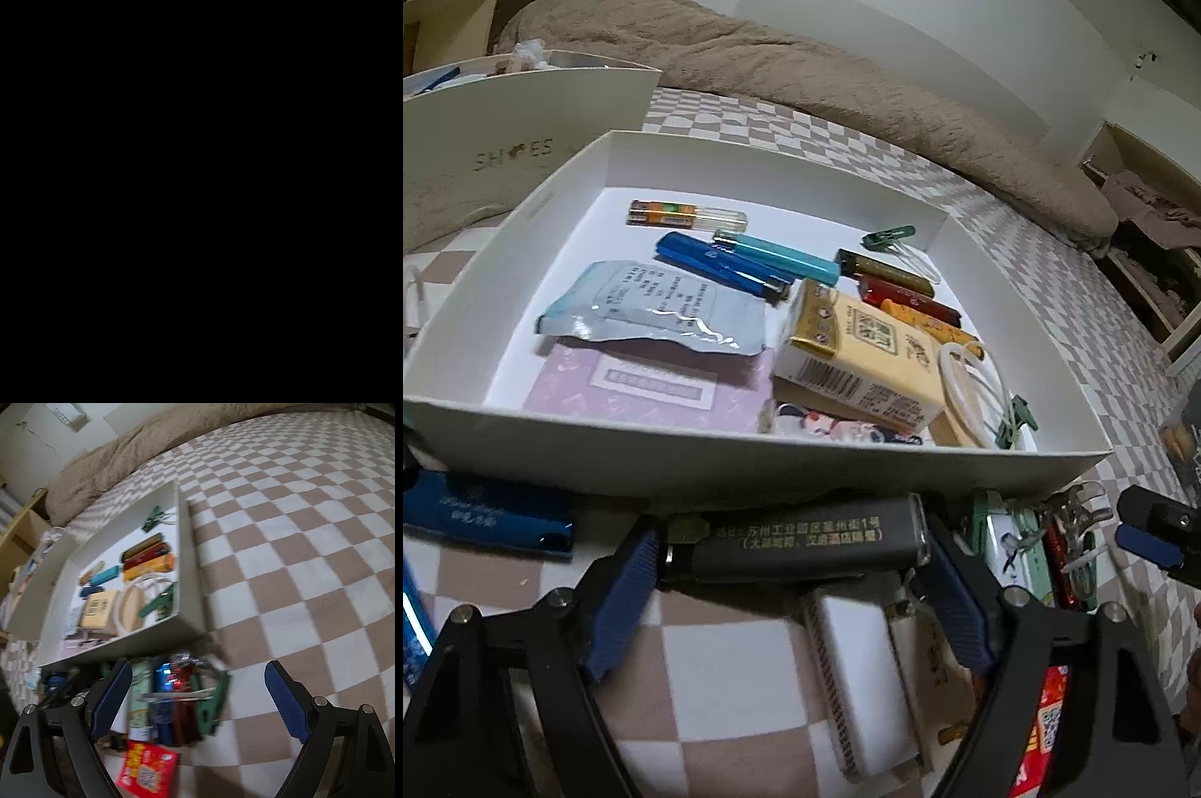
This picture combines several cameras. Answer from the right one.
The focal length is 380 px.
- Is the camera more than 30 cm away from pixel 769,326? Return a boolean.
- False
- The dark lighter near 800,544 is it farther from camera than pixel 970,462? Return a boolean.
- False
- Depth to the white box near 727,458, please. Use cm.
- 9.2 cm.
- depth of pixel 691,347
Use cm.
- 13.7 cm.
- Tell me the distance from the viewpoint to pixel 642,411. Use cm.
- 12.8 cm.
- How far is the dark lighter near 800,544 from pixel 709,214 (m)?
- 0.220 m.
